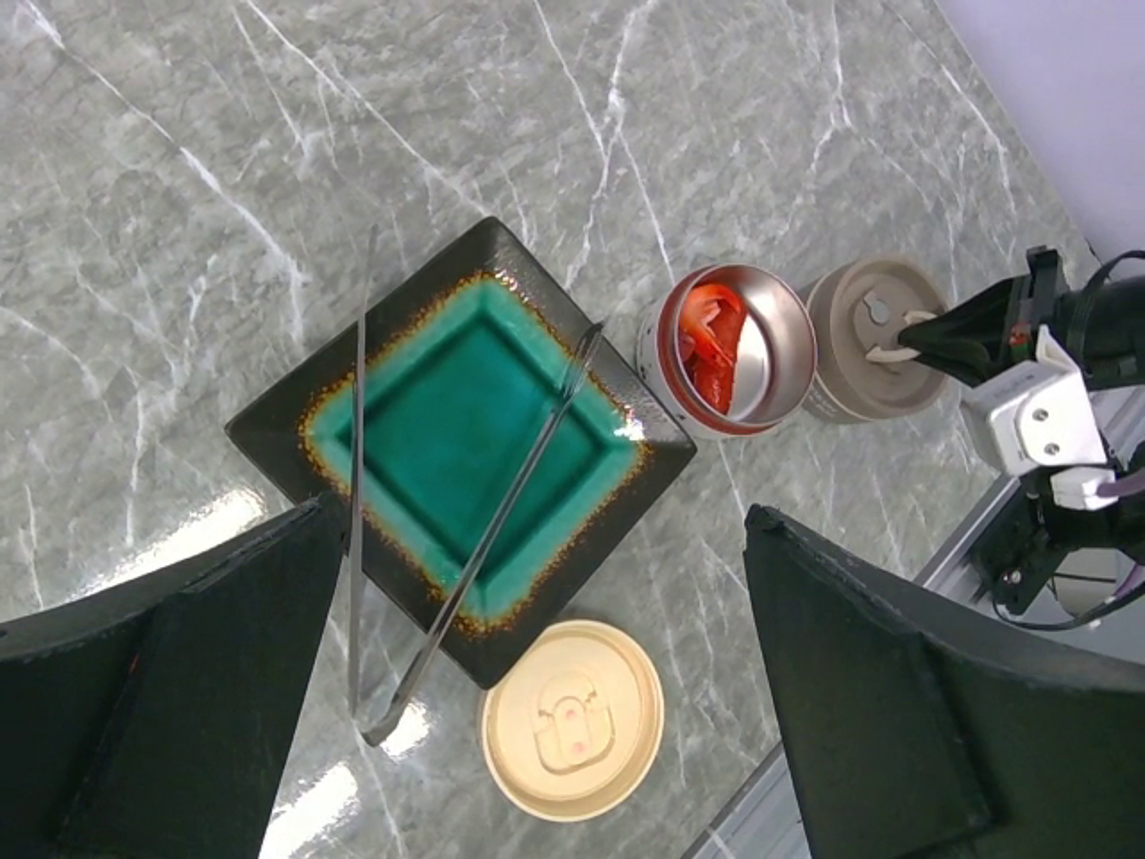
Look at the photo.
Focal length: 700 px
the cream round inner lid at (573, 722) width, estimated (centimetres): 11.9
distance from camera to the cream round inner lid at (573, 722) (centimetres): 43.4
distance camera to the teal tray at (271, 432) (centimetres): 37.7
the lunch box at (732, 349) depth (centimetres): 48.2
